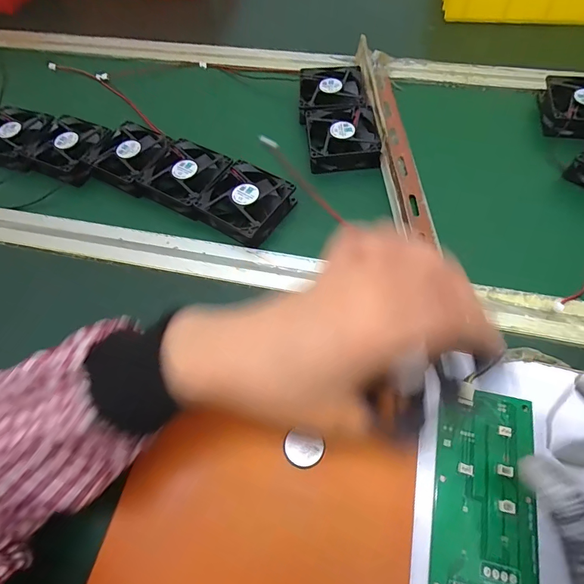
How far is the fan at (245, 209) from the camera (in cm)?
41.4
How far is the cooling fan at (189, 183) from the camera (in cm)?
43.7
